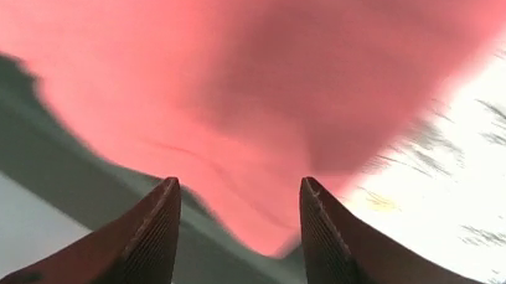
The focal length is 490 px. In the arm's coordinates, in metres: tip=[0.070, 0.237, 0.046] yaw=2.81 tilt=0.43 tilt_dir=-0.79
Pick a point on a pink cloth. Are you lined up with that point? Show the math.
Pink cloth: at (236, 3)
Spot straight below the gripper: (271, 132)
Gap right in the image ~ -0.014 m
Gap up in the image ~ 0.045 m
Image right, in the arm's axes = (cos(yaw), sin(yaw)) = (cos(2.81), sin(2.81)) = (-0.946, 0.326)
Image up, in the arm's axes = (-sin(yaw), cos(yaw)) = (-0.326, -0.946)
Move = gap right * image right + gap up * image up = -0.014 * (-0.946, 0.326) + 0.045 * (-0.326, -0.946) = (-0.001, -0.047) m
Goal = tip + move = (0.070, 0.237) + (-0.001, -0.047) = (0.069, 0.190) m
Length of the move = sqrt((-0.001)**2 + (-0.047)**2) = 0.047 m
Lined up (within 0.02 m)? 0.047 >= 0.02, so no
